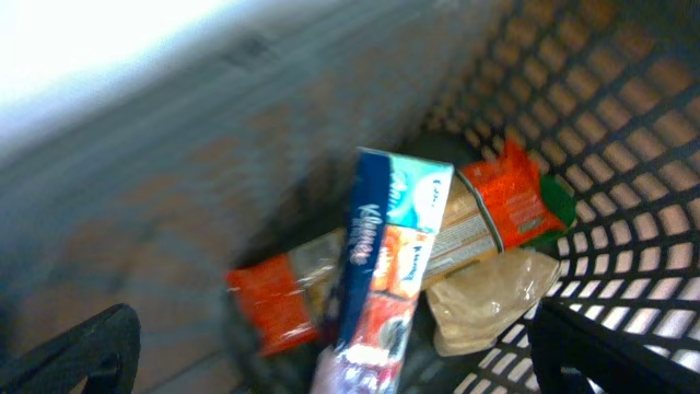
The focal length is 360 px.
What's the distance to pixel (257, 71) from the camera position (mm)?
Around 170 millimetres
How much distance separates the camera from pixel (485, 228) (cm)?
Around 30.1 centimetres
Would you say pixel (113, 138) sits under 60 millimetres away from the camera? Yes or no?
No
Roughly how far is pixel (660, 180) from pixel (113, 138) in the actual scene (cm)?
Around 36.5 centimetres
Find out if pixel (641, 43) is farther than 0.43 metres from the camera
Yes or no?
No
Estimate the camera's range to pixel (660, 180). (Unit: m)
Around 0.277 metres
